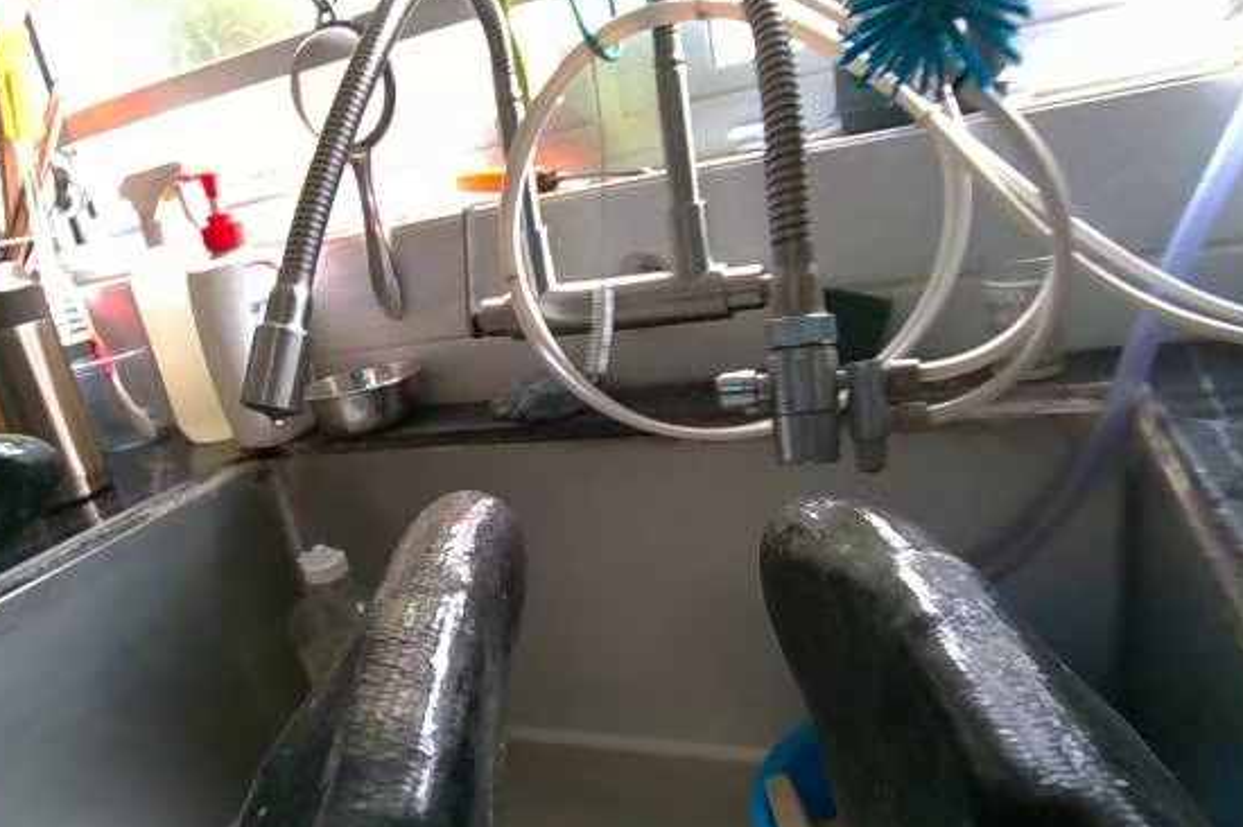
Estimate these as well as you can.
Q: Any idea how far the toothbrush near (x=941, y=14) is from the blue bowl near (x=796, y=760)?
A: About 37.0 cm
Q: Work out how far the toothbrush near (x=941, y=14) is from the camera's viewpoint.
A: About 28.6 cm
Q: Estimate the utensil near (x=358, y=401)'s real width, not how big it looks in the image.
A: About 7.2 cm
